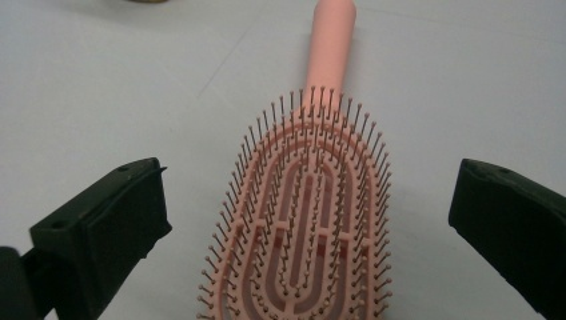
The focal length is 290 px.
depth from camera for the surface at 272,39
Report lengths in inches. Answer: About 8.7in
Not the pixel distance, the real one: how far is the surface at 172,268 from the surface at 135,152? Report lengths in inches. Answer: About 2.9in
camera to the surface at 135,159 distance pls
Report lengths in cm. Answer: About 16.7cm
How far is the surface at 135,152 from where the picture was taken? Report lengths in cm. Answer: About 16.9cm
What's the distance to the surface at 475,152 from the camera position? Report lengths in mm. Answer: About 161mm
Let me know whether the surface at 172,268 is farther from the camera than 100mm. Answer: Yes
